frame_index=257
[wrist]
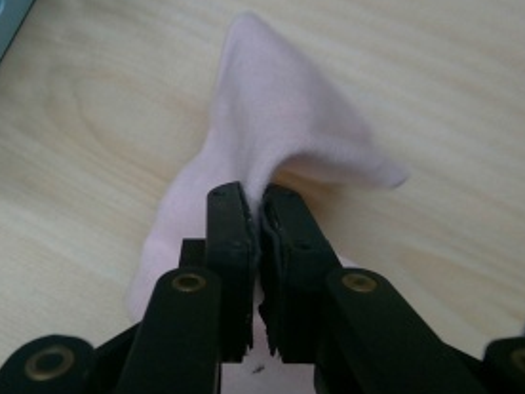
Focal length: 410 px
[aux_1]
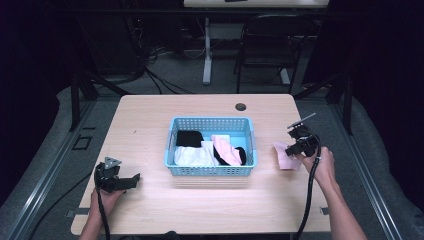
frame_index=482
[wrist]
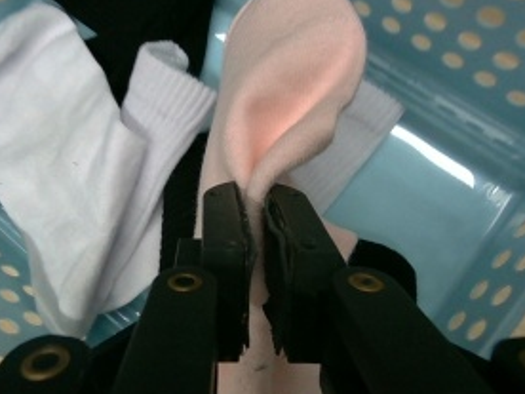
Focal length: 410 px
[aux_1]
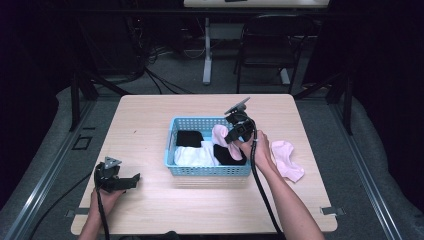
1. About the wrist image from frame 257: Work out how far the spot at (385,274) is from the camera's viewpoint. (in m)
0.178 metres
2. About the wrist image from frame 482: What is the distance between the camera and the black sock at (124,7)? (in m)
0.209 metres
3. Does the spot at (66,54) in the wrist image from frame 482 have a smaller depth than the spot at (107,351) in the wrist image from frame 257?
no
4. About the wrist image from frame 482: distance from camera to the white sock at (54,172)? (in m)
0.182 metres
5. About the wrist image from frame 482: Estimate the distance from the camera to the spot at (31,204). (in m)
0.184 metres
